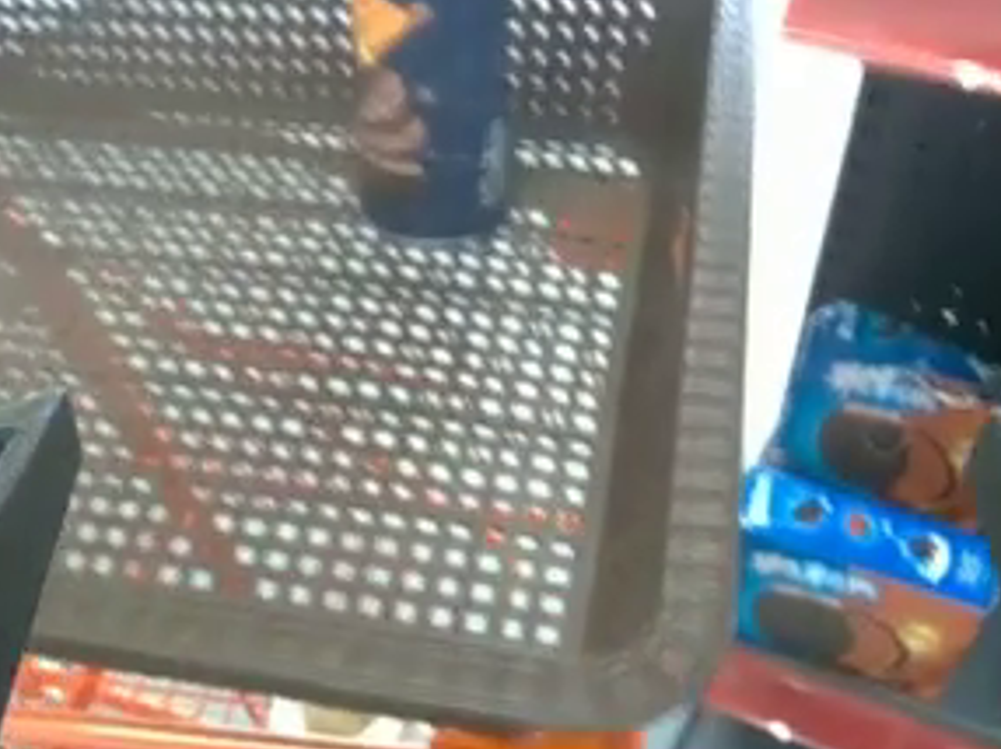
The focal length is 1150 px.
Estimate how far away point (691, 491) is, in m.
0.278
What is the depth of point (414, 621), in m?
0.349
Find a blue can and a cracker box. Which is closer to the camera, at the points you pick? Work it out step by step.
Blue can: pixel (425, 155), depth: about 42.3 cm
Cracker box: pixel (869, 582), depth: about 60.7 cm
Depths: 42.3 < 60.7
Answer: blue can
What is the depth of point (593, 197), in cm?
47.9
